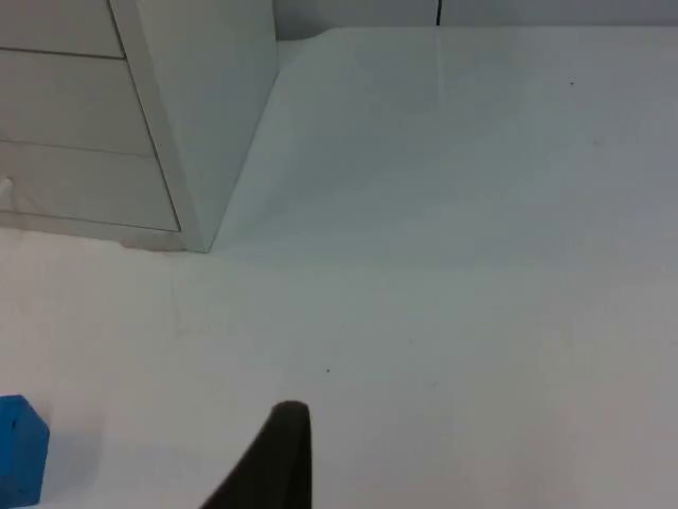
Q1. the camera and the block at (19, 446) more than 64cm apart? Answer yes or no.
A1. no

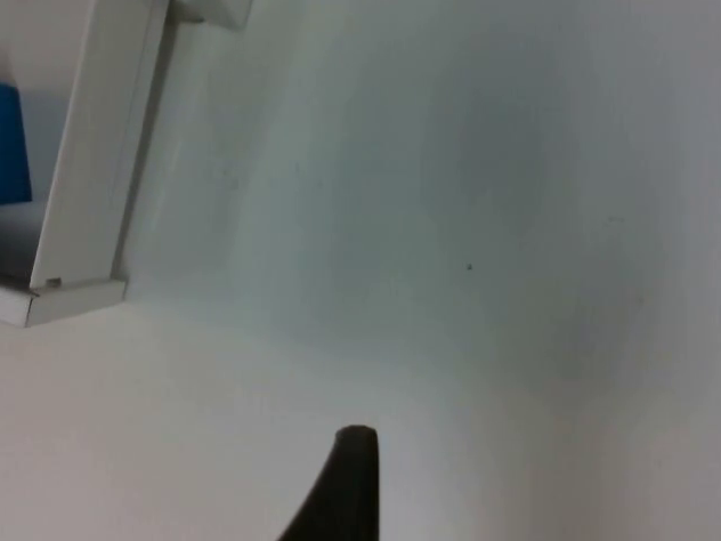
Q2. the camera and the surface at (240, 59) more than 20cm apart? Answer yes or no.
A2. yes

